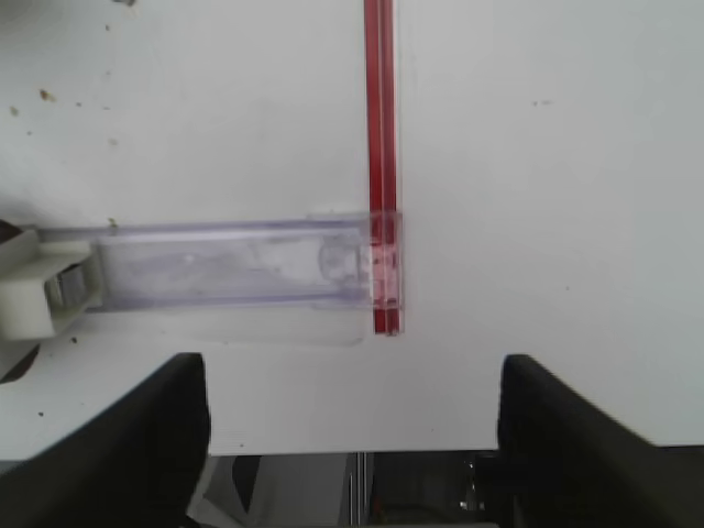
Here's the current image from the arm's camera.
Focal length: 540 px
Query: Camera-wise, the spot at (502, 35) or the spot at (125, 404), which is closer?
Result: The spot at (125, 404)
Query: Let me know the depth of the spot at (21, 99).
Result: 19.5 centimeters
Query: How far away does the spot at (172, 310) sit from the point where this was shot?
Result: 21.7 centimeters
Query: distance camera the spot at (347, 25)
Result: 18.8 centimeters
